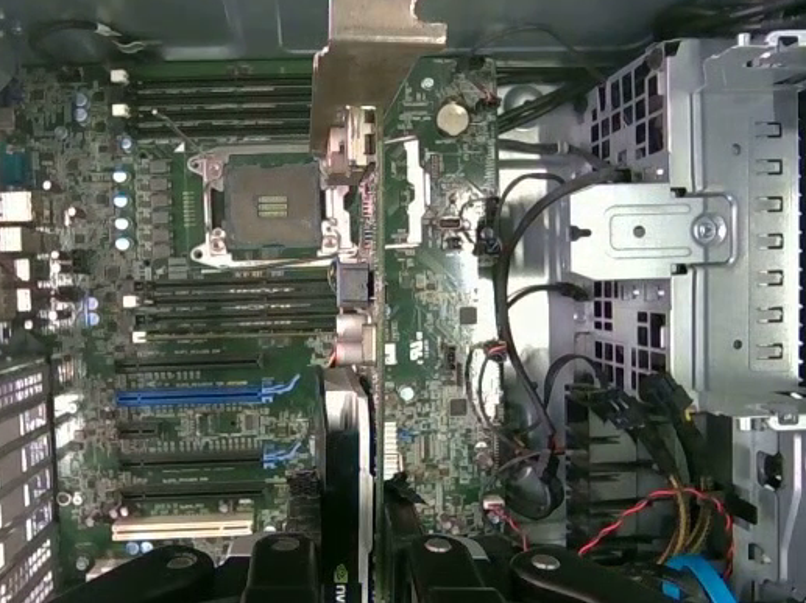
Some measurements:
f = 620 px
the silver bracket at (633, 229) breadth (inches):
1.9
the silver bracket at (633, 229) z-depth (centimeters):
31.2
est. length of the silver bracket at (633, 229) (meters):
0.086
